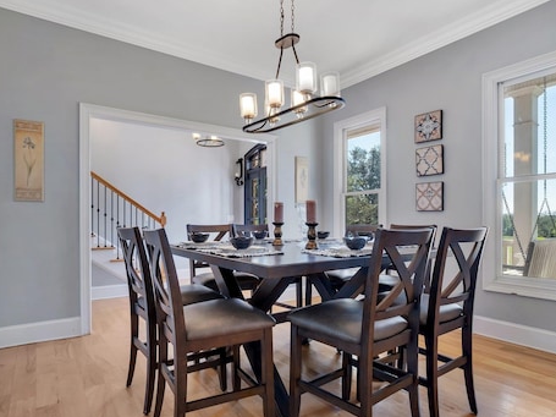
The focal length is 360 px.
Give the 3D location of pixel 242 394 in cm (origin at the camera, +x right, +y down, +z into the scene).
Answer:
(-16, 85, 164)

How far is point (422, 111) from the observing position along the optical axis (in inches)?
149

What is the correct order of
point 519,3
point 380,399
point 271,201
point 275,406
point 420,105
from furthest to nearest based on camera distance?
point 271,201, point 420,105, point 519,3, point 275,406, point 380,399

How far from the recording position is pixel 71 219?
3.27 metres

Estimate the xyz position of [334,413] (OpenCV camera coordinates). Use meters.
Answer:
(0.30, 1.09, 1.89)

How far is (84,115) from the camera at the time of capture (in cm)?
334

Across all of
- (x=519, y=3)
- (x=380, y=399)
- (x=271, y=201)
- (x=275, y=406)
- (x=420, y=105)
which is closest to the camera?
(x=380, y=399)

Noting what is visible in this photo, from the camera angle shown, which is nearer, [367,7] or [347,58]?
[367,7]

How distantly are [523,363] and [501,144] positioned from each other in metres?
1.81

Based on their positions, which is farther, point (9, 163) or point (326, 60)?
point (326, 60)

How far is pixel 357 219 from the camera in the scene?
4.62 meters

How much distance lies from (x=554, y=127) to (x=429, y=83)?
123 centimetres

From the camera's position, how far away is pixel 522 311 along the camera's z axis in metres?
2.97

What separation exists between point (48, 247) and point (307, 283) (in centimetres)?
227

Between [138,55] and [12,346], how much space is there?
2855mm

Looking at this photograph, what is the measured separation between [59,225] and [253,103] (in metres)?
2.03

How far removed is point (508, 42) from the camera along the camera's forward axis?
123 inches

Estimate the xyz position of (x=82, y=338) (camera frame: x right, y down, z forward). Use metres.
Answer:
(-1.72, 1.14, 3.18)

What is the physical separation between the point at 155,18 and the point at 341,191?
2.88 m

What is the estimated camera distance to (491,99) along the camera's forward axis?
3.22m

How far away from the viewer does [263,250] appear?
86.7 inches

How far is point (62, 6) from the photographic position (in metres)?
3.19
